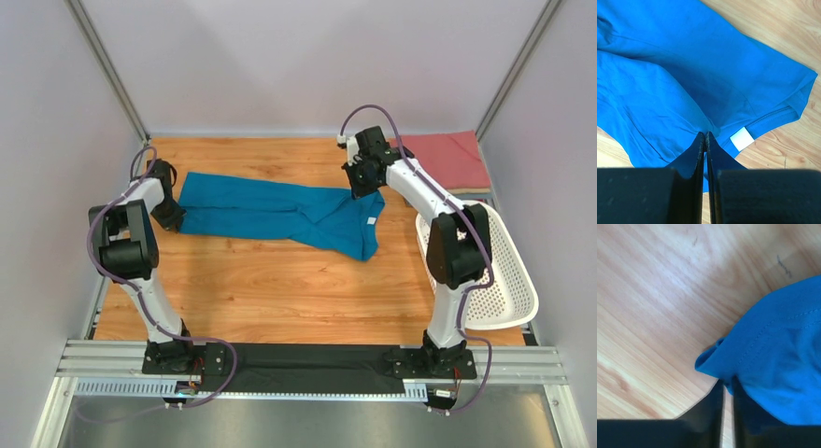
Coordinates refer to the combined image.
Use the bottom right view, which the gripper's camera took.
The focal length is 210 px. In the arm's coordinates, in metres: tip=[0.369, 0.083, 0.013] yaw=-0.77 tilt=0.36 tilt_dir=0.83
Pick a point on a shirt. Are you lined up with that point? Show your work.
Shirt: pixel (807, 354)
Spot straight below the gripper: (727, 381)
Gap right in the image ~ 0.049 m
Gap up in the image ~ 0.027 m
Image right, in the arm's axes = (cos(yaw), sin(yaw)) = (cos(-0.77), sin(-0.77)) = (0.718, -0.696)
Image up, in the arm's axes = (-sin(yaw), cos(yaw)) = (0.696, 0.718)
Move = gap right * image right + gap up * image up = 0.049 * (0.718, -0.696) + 0.027 * (0.696, 0.718) = (0.054, -0.015) m
Target = tip + move = (0.369, 0.083) + (0.054, -0.015) = (0.423, 0.068) m
Length of the move = sqrt(0.054**2 + (-0.015)**2) = 0.056 m
Lined up (within 0.02 m)? 0.056 >= 0.02, so no
